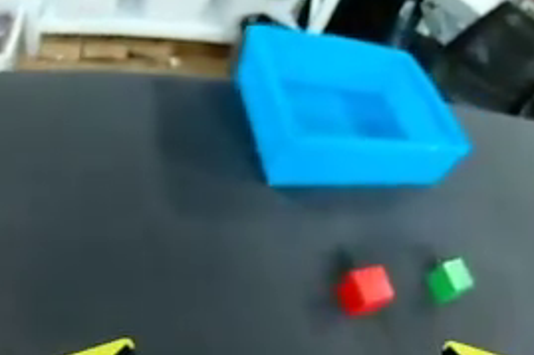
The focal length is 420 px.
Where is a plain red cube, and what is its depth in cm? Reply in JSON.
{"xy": [364, 292], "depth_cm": 32.2}
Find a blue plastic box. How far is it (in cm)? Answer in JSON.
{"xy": [342, 110], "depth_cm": 49.8}
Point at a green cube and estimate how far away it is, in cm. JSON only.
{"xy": [449, 278], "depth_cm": 36.7}
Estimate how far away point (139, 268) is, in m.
0.29
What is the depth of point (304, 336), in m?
0.31
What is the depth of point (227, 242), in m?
0.34
